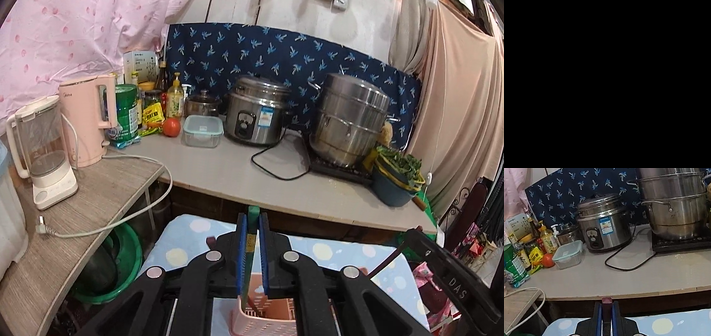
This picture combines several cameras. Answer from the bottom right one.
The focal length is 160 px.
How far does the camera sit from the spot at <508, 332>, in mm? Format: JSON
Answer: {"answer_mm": 382}
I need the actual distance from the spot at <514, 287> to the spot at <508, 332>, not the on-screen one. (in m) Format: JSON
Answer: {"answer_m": 0.389}
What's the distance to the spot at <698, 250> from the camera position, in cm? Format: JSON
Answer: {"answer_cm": 58.1}
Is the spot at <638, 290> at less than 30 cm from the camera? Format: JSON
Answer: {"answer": false}
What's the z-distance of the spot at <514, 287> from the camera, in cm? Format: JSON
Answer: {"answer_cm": 72.2}
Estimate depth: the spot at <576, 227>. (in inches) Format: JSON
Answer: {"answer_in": 39.3}
